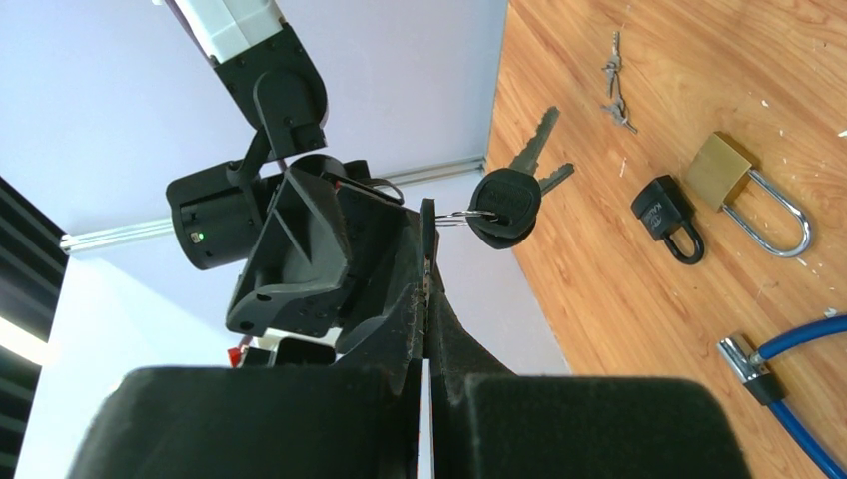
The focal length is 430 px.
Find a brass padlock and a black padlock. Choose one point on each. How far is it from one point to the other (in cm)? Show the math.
Brass padlock: pixel (721, 170), depth ≈ 36.4 cm
Black padlock: pixel (662, 210), depth ≈ 43.1 cm
Difference in the image plane ≈ 3.2 cm
Depth difference = 43.1 − 36.4 = 6.7 cm
Straight-line distance = √(difference in the image plane² + depth difference²) = √(3.2² + 6.7²) = 7.4 cm
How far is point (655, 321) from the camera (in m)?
0.52
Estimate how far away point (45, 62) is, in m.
0.67
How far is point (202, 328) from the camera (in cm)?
82.0
